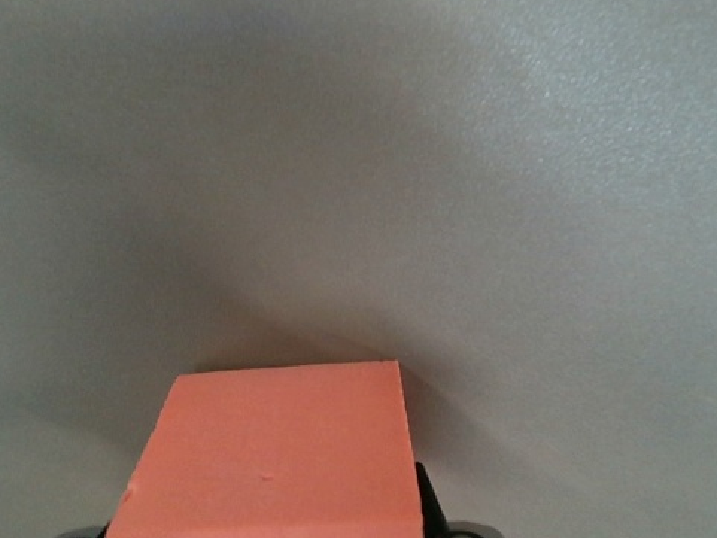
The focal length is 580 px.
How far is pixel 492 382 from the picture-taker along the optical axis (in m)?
0.159

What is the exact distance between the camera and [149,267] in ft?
0.498

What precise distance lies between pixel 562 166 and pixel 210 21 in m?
0.088

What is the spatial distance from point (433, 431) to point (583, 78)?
0.099 m

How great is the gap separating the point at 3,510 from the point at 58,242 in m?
0.101

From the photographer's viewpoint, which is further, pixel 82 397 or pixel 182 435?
pixel 82 397

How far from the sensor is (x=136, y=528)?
0.107 metres

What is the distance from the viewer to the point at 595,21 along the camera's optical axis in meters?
0.128

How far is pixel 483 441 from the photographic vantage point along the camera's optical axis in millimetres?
166

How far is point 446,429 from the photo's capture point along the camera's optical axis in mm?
165

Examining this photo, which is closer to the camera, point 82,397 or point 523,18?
point 523,18

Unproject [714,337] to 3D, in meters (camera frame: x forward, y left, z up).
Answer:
(0.152, -0.091, -0.018)

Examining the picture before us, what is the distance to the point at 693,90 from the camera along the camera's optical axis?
132 mm

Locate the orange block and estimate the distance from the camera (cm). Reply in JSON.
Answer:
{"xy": [269, 492], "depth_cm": 11.3}

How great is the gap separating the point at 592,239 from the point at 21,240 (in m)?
0.149

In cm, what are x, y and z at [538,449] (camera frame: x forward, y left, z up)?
(16.6, -5.1, -5.1)

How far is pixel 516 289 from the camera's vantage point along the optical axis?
15.0 cm
